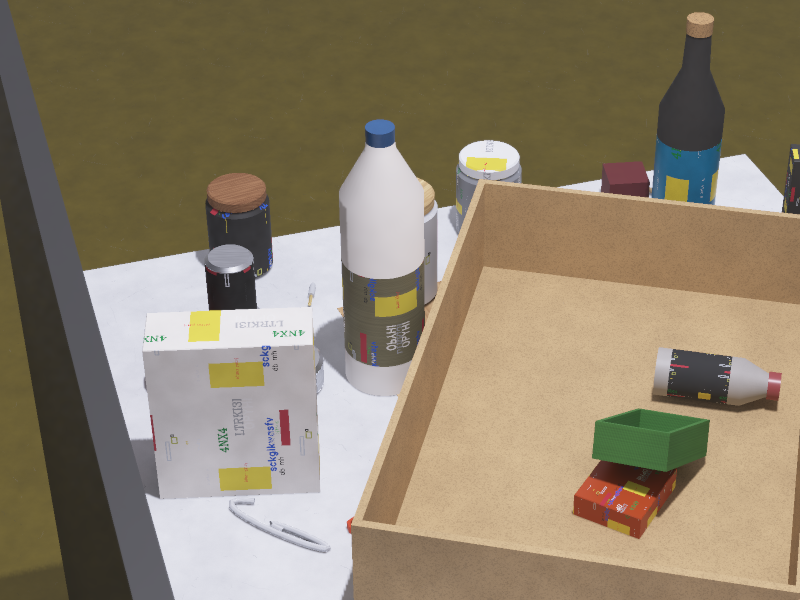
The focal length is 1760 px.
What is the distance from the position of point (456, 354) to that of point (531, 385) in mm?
99

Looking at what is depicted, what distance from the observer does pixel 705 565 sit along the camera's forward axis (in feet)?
5.571

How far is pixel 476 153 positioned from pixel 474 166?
0.030 metres

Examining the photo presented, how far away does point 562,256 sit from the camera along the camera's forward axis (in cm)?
207.9

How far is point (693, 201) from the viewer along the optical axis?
208.0cm

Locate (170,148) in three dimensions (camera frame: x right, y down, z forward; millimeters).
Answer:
(-490, -323, 3763)

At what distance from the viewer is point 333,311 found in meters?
2.048

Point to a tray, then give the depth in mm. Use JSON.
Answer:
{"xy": [648, 442], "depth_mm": 1715}

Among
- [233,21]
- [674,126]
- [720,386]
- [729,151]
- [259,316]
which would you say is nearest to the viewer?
[259,316]

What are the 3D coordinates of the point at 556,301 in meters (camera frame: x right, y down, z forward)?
(0.182, 0.002, 2.053)

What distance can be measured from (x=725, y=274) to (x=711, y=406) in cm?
21.1

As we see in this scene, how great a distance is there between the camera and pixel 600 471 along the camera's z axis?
69.69 inches

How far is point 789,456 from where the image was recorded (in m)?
1.826

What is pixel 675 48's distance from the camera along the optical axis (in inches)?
161.51

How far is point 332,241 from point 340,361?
9.51 inches

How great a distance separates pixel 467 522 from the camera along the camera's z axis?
1.751 meters

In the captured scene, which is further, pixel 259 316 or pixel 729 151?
pixel 729 151

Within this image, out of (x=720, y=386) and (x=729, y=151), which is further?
(x=729, y=151)
